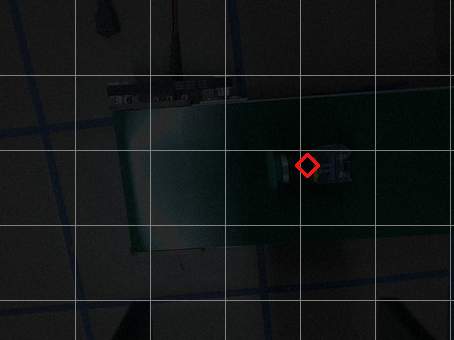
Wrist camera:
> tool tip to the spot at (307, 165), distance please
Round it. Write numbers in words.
twenty centimetres
